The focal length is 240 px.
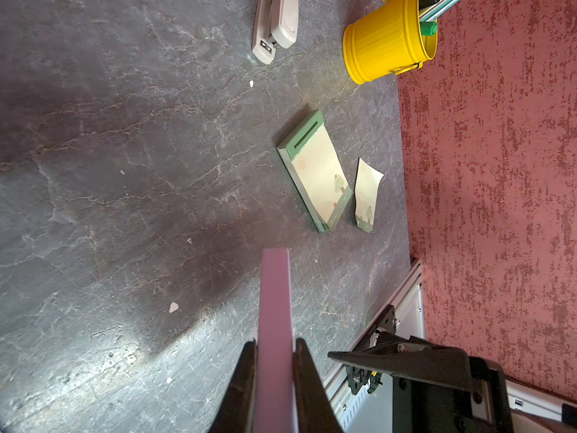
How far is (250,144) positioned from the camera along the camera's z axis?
0.283 metres

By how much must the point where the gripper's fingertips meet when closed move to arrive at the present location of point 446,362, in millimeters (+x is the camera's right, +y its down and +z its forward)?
(103, 35, 62)

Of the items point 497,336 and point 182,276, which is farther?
point 497,336

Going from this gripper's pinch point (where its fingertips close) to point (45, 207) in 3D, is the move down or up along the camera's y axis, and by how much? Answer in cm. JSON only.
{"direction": "up", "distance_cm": 5.6}

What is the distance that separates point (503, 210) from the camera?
0.579 metres

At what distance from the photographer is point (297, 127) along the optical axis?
326 millimetres

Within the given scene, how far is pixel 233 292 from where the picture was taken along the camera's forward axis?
0.890 ft

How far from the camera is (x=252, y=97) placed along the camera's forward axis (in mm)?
283

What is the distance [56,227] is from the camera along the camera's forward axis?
0.531ft

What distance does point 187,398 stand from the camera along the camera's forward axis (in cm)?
23.6

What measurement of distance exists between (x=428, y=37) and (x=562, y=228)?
455 mm

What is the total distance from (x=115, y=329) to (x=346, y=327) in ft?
1.227

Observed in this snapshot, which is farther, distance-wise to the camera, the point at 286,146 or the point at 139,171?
the point at 286,146

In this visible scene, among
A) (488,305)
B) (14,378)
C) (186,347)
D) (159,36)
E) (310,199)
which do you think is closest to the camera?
(14,378)

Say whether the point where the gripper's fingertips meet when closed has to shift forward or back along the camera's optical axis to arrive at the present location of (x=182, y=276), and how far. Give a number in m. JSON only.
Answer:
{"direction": "forward", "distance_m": 0.133}

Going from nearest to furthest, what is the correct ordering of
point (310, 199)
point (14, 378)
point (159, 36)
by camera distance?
1. point (14, 378)
2. point (159, 36)
3. point (310, 199)

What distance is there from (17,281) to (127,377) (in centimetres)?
10.8

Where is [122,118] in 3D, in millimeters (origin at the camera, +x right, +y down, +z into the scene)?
(-135, -75, 189)

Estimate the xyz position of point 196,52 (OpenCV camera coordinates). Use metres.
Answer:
(-0.091, -0.150, 0.232)

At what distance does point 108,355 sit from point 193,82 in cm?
23.7

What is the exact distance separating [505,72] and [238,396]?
709mm

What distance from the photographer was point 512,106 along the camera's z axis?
0.523m

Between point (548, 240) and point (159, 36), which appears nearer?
point (159, 36)

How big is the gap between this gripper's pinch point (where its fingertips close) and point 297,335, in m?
0.280

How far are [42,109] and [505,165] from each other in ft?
2.463

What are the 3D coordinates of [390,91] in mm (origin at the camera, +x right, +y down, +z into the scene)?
(225, -262, 558)

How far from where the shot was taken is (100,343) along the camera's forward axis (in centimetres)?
18.3
